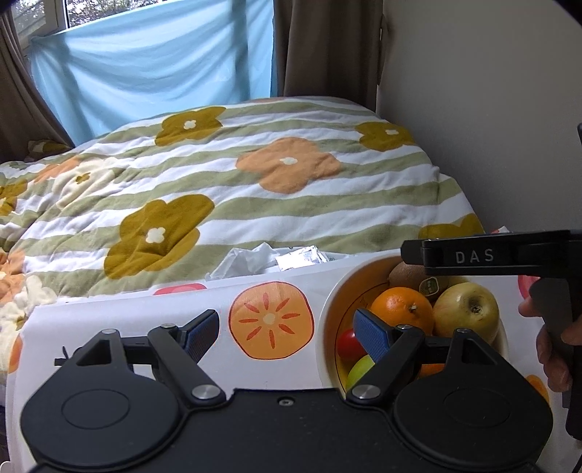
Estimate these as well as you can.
shallower of the spot at 396,313 and the spot at 398,109 = spot at 396,313
shallower of the spot at 290,123 and the spot at 321,103 = spot at 290,123
depth to the spot at 100,76 (cm) = 90
the spot at 211,54 distance to camera (cm) = 104
the spot at 235,70 camera depth (cm) = 114
measured distance the spot at 211,54 to the spot at 100,76 (cm) = 59
